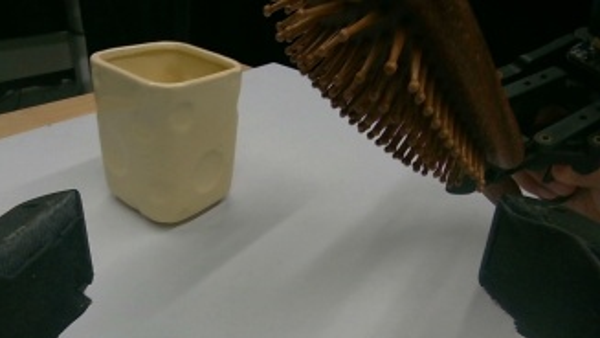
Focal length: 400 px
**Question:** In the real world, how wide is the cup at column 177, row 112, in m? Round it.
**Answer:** 0.10

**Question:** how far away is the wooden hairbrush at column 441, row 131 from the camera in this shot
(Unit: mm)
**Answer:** 154

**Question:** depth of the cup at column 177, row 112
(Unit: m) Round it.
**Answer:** 0.24

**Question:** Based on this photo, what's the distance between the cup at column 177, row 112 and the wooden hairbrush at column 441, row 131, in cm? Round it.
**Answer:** 15

